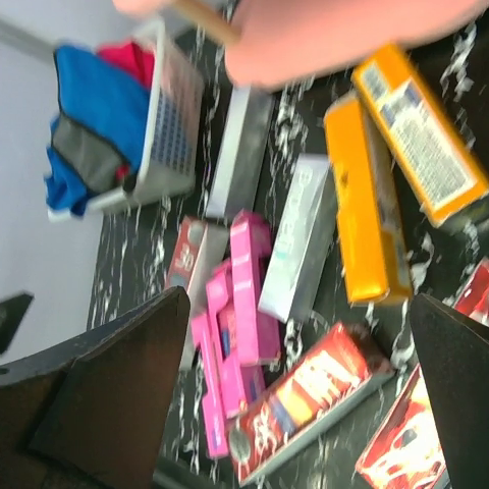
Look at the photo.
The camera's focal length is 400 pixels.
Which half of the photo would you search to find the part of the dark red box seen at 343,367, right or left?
Right.
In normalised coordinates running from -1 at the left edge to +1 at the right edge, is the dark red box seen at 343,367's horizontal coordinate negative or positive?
Positive.
